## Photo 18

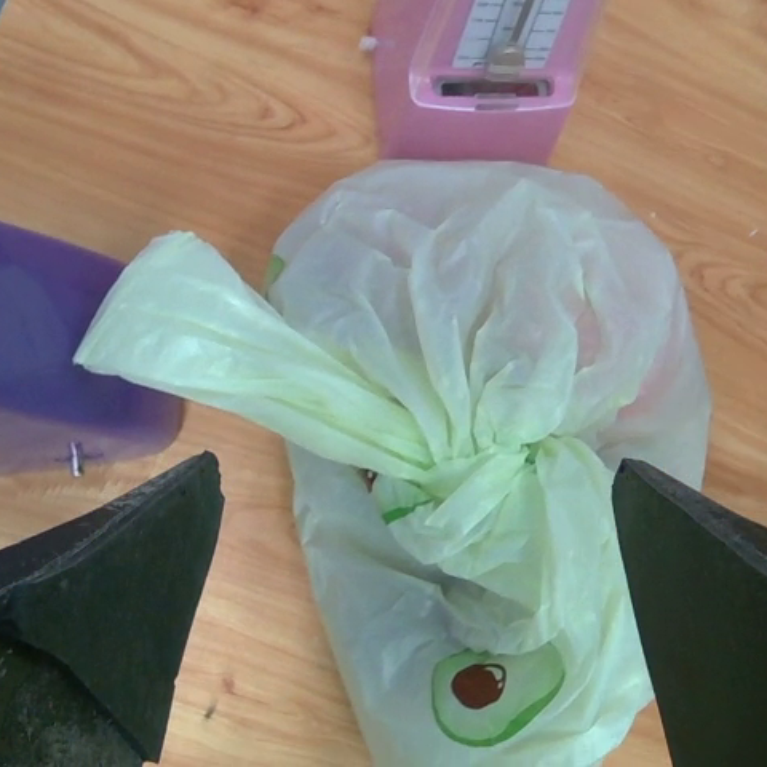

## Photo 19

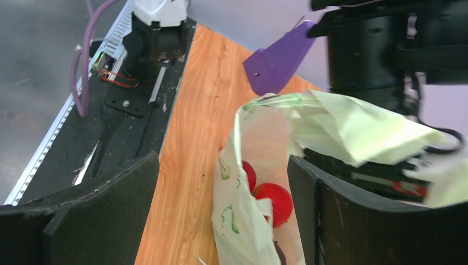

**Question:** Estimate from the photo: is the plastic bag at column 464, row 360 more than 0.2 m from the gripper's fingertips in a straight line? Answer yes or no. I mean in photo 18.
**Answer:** No

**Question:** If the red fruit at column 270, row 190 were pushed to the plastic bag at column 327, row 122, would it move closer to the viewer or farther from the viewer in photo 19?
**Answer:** closer

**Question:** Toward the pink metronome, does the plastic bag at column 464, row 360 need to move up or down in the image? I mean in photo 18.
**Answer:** up

